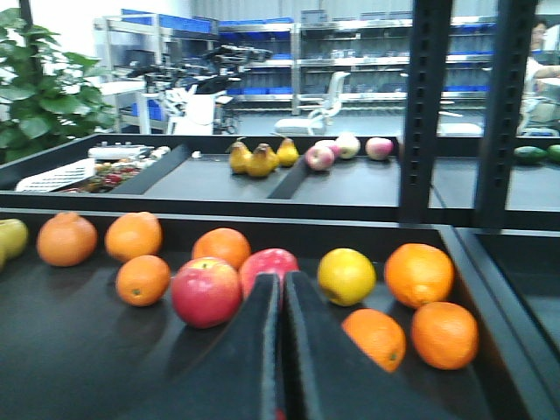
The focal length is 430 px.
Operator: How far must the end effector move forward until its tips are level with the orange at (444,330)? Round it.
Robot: approximately 30 cm
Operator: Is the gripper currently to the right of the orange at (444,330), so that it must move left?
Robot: no
